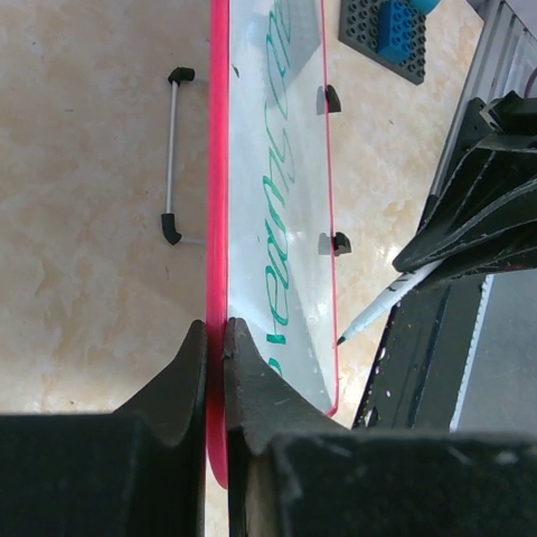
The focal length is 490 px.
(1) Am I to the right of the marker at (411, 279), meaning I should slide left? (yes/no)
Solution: no
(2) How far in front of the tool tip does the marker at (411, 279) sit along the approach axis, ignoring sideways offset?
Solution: Approx. 9.2 cm.
